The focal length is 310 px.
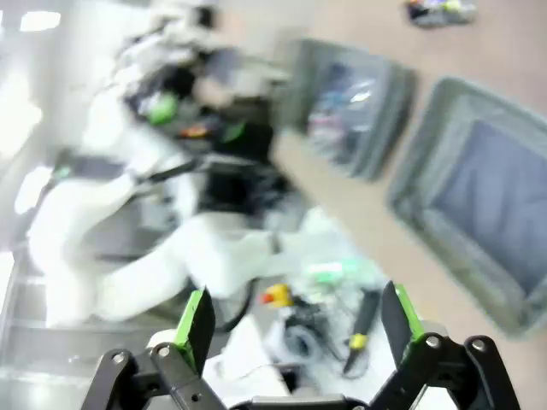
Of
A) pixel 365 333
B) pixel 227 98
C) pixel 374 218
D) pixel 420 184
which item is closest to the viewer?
pixel 420 184

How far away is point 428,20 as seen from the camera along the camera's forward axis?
0.401 m

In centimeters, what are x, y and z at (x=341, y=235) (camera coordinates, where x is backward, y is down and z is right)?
(-83.6, 6.5, 18.5)

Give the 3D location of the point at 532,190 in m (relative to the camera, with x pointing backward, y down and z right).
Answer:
(-0.297, -0.027, 0.325)

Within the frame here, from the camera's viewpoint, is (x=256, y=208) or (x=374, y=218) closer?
(x=374, y=218)

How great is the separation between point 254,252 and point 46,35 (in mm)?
4338

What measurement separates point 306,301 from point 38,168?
438.4 centimetres

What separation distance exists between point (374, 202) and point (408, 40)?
30.8 cm

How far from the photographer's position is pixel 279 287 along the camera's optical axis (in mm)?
1008

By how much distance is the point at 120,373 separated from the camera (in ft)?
0.294

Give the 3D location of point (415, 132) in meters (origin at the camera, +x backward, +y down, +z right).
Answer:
(-0.387, -0.106, 0.193)

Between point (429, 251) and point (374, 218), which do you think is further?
point (374, 218)

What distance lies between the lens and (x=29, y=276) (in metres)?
2.619

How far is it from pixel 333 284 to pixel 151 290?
0.463 m

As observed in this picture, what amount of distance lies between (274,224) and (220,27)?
5.117ft

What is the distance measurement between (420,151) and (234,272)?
1.392 feet

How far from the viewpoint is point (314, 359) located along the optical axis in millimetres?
848

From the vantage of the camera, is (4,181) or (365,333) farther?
(4,181)

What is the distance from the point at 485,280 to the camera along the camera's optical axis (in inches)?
13.62

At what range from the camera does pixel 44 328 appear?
2.212 metres

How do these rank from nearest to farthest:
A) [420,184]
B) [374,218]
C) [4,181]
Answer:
1. [420,184]
2. [374,218]
3. [4,181]

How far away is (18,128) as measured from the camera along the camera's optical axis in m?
2.632

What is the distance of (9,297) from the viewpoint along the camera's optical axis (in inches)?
88.76
